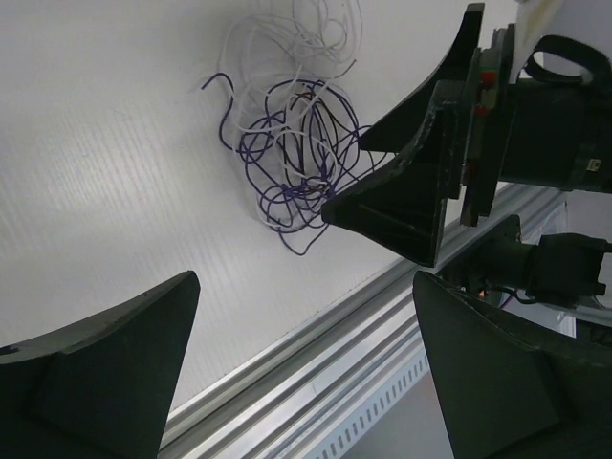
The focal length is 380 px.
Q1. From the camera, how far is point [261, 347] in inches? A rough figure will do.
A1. 13 inches

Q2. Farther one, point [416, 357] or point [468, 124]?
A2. point [416, 357]

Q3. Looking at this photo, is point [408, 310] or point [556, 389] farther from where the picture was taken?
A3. point [408, 310]

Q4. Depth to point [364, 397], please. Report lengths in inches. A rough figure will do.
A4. 16 inches

